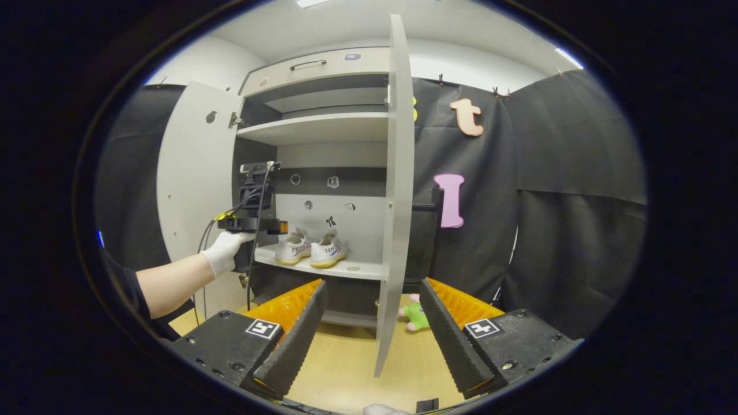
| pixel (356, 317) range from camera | 19.4 inches |
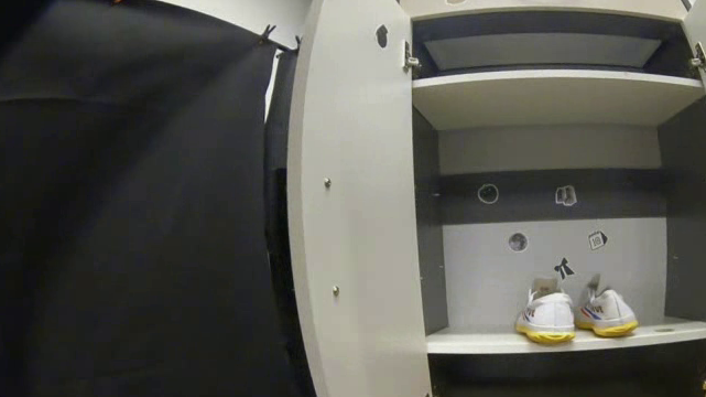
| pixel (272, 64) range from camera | 45.1 inches |
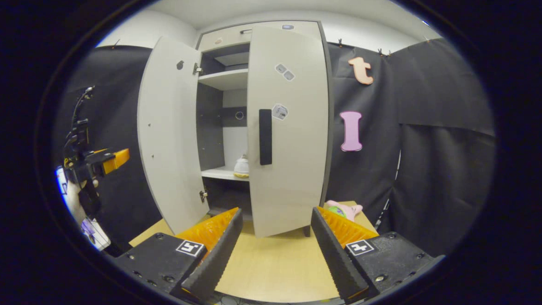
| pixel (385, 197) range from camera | 36.7 inches |
